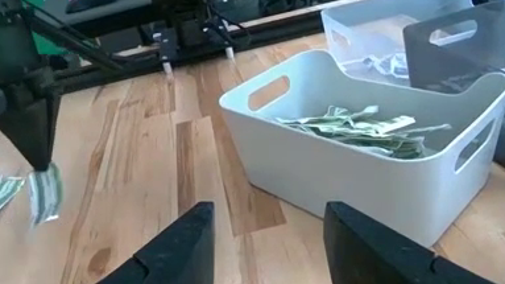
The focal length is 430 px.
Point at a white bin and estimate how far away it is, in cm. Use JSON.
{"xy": [415, 192], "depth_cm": 26.1}
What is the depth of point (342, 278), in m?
0.09
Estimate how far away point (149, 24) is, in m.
1.07
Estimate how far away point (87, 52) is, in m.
0.71
